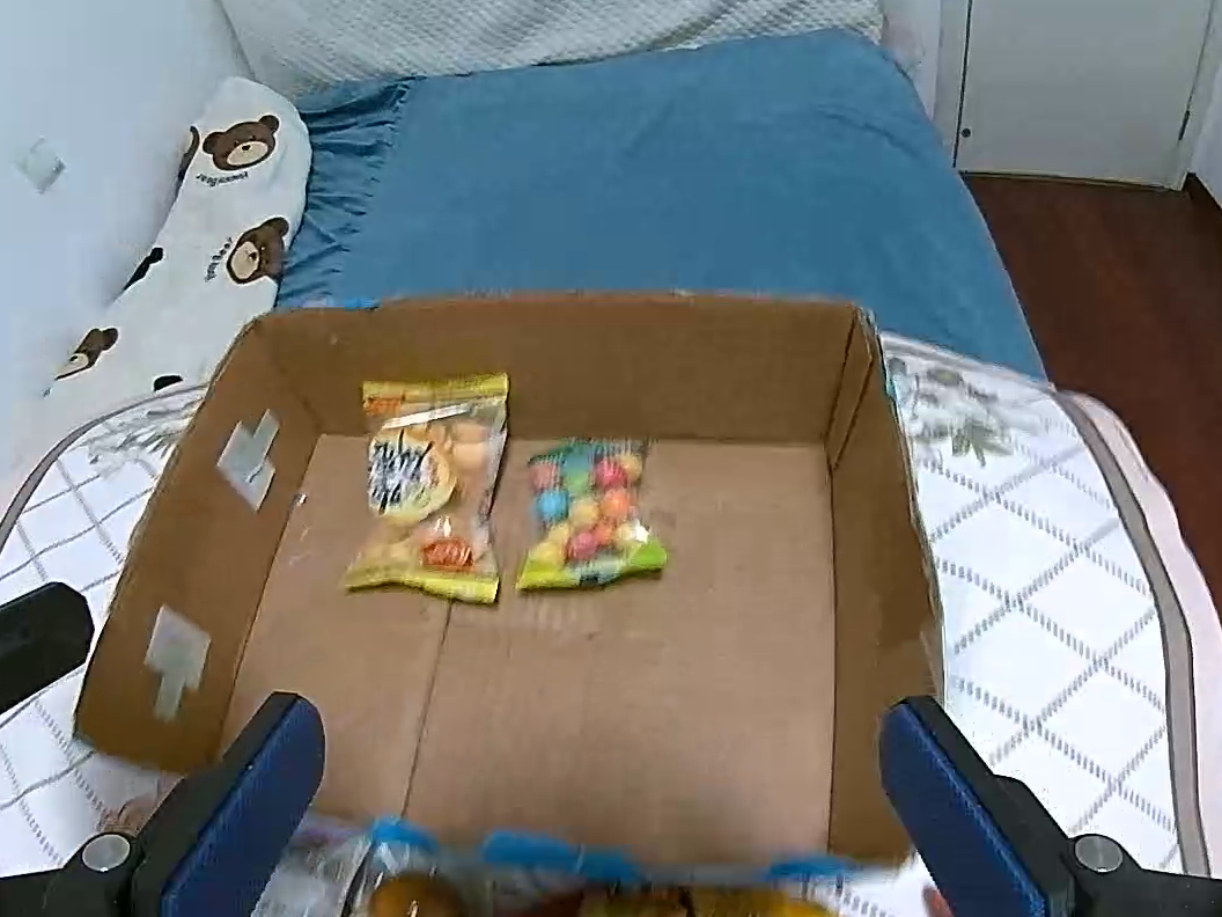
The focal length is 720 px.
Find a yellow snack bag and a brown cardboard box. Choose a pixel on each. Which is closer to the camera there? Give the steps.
Yellow snack bag: pixel (433, 438), depth ~ 37.3 cm
Brown cardboard box: pixel (691, 714), depth ~ 32.3 cm
Comparison: 32.3 < 37.3
Closer to the camera: brown cardboard box
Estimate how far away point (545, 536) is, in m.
0.367
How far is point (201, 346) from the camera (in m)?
1.036
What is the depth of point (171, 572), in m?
0.310
